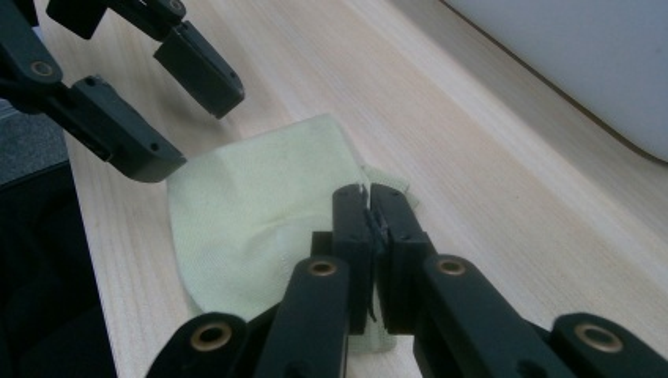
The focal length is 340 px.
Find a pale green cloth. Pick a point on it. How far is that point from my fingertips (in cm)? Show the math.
Where the fingertips would meet: pixel (360, 208), depth ≈ 11.2 cm
Pale green cloth: pixel (251, 192), depth ≈ 14.8 cm
Forward = object depth - fingertip depth = 14.8 - 11.2 = 3.6 cm
Right of the fingertips ≈ -4.4 cm
Down from the fingertips ≈ -0.5 cm
Straight-line distance = √(forward² + right² + down²) = √(3.6² + (-4.4)² + (-0.5)²) = 5.7 cm
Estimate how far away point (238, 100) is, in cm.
16.1
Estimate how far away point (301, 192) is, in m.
0.149
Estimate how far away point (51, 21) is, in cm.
23.5
